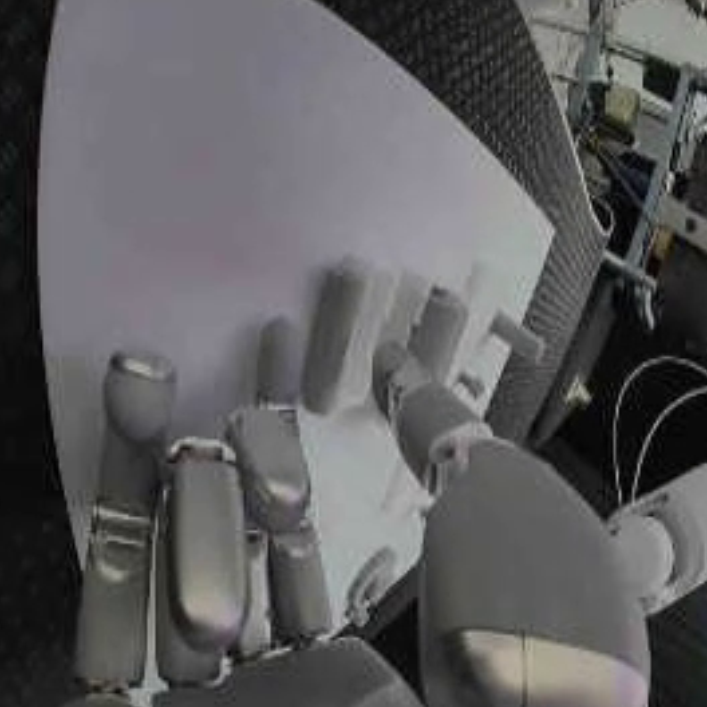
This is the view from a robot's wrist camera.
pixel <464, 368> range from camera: 28.8 centimetres.
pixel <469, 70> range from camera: 16.9 centimetres.
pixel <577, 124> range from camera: 107.8 centimetres.
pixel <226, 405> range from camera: 13.4 centimetres.
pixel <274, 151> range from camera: 11.2 centimetres.
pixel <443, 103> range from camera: 16.3 centimetres.
